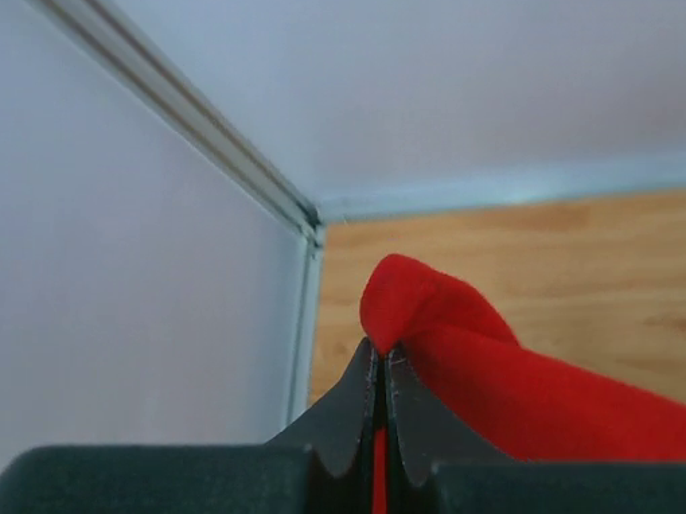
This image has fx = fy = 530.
Quick one: depth of the spot at pixel [671, 19], in cm? Leave out the unit. 35.0
Quick one: depth of the spot at pixel [542, 30], in cm? Leave out the unit. 37.6
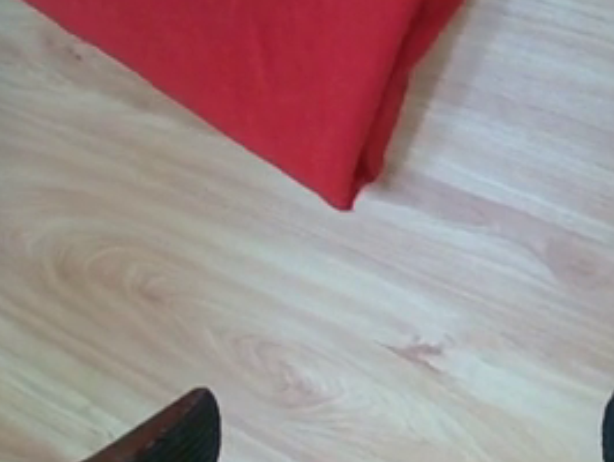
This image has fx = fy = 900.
Quick one: depth of the spot at pixel [72, 118], in cm? Leave out the unit. 41.0
Quick one: depth of the spot at pixel [243, 377], in cm? Leave out the unit. 39.9
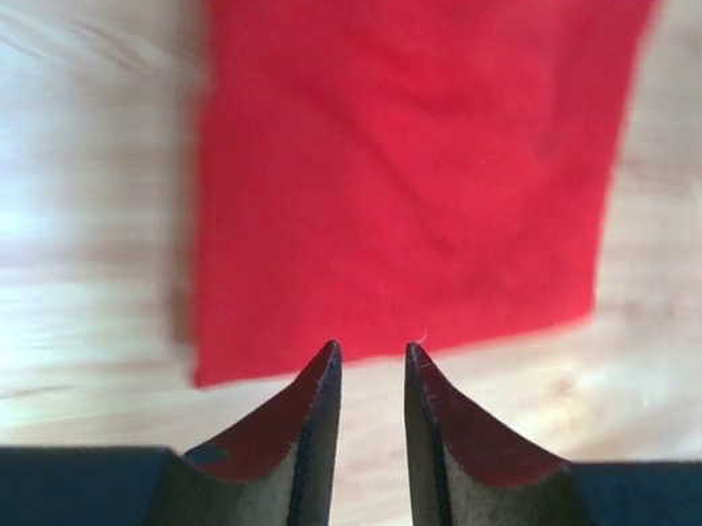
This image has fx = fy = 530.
Quick one: depth of the spot at pixel [660, 145], in cm? Leave out the unit. 32.0
Quick one: depth of the spot at pixel [135, 343], in cm? Leave out the unit. 22.9
